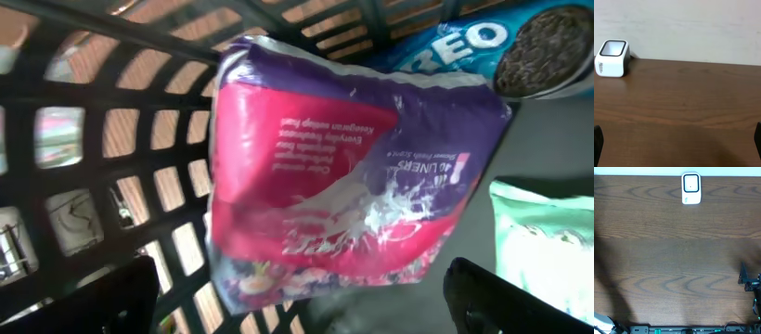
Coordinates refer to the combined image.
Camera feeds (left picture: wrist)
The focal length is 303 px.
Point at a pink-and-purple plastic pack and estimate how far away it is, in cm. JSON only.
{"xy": [353, 176], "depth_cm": 13.2}
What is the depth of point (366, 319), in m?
0.24
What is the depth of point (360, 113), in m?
0.12
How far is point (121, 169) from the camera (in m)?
0.13
